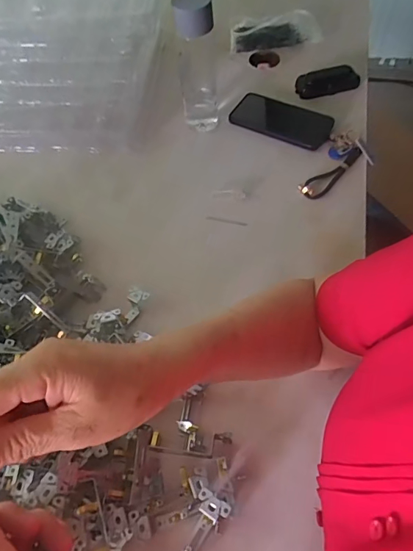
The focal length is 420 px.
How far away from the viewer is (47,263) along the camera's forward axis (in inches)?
23.31

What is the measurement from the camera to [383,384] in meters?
0.295

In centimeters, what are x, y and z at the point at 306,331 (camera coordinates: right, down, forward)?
(9.7, 5.5, 40.7)

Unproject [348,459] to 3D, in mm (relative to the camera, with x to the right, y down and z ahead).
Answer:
(104, 135, 307)

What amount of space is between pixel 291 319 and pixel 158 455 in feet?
0.687

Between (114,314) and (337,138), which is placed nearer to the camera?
(114,314)

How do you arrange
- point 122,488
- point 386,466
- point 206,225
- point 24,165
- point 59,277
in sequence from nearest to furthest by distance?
point 386,466
point 122,488
point 59,277
point 206,225
point 24,165

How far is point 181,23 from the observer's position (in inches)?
22.97

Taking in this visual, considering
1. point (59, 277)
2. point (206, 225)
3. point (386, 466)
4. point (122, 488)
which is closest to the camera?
point (386, 466)

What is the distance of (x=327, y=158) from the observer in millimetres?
670

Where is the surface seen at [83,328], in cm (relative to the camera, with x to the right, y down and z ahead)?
(-15.8, 6.7, 53.8)

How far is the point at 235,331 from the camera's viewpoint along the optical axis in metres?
0.358

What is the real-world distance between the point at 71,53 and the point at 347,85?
1.578ft

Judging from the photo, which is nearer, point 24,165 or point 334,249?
point 334,249

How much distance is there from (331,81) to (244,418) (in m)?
0.611

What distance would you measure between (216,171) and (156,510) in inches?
19.97

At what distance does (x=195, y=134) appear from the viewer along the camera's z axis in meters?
0.733

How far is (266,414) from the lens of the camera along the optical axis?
46.9 cm

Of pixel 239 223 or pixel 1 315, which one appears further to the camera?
pixel 239 223

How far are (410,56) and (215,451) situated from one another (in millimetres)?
2174

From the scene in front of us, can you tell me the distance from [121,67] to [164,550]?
0.624m

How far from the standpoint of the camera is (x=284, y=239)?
0.630 meters

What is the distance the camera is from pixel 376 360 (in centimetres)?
31.1
